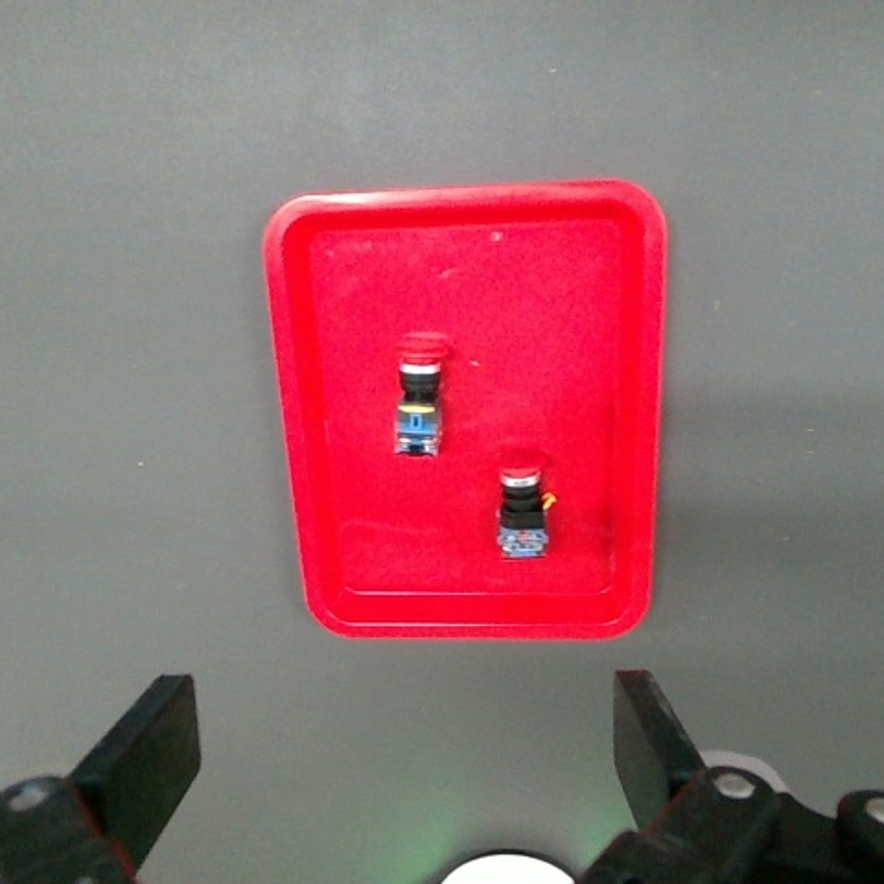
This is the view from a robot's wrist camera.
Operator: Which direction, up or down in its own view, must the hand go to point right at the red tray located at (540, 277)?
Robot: up
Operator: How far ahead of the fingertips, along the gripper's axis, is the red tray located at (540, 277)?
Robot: 34.3 centimeters
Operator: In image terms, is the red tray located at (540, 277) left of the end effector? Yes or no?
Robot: no
